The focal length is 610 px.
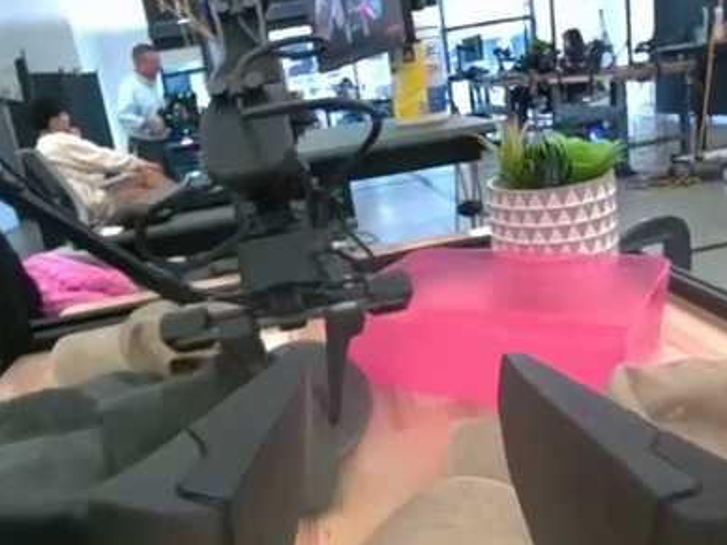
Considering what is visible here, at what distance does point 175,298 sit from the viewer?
29.88 inches

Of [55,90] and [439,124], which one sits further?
[55,90]

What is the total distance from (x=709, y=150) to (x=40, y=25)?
493.6 centimetres

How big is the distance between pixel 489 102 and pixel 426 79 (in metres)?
4.004

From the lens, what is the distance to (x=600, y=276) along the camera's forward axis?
54.3 centimetres

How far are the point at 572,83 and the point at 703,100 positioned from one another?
99.8 cm

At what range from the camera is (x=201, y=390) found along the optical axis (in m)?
0.423

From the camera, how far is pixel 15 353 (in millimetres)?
721

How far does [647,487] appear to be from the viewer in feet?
0.206

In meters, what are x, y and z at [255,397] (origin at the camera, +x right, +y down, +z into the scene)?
(-0.015, 0.018, 0.085)

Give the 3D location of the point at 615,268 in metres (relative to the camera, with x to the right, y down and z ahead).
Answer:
(0.225, -0.003, 0.545)

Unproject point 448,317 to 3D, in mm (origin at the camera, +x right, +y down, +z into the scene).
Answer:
(64, 34, 460)

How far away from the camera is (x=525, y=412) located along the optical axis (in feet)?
0.303

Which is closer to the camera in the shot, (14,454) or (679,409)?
(679,409)

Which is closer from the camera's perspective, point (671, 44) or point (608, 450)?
point (608, 450)

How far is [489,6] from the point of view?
16.477 feet

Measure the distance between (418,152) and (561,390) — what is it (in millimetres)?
1034

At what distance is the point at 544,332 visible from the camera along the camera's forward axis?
42.5 centimetres

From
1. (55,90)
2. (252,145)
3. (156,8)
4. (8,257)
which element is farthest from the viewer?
(156,8)

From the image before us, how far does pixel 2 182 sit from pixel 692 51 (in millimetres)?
5155

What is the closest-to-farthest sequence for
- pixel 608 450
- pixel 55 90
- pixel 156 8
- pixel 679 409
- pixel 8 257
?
1. pixel 608 450
2. pixel 679 409
3. pixel 8 257
4. pixel 55 90
5. pixel 156 8

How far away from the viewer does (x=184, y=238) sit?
1058 millimetres

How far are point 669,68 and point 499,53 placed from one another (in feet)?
4.278
